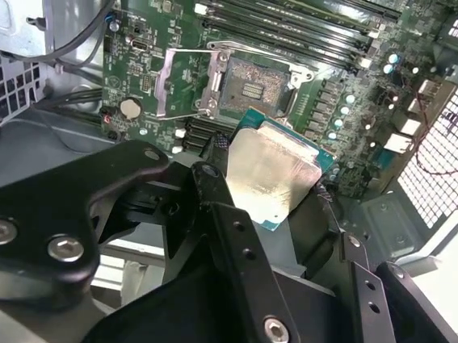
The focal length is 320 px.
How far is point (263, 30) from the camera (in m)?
0.279
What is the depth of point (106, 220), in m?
0.090
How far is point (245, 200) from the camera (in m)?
0.152
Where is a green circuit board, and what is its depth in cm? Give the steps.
Position in the image: (345, 100)
Opposite edges: (103, 98), (405, 98)
Size in pixels = 405 − 103 = 302 px
Real size ≈ 29.7 cm
Distance = focal length × real size ÷ size in pixels = 320 × 29.7 ÷ 302 = 31.5 cm
